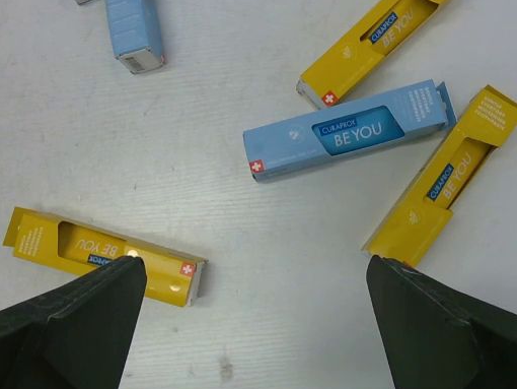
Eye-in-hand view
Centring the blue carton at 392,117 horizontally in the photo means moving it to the left.
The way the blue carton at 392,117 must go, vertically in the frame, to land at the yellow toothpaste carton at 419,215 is down.
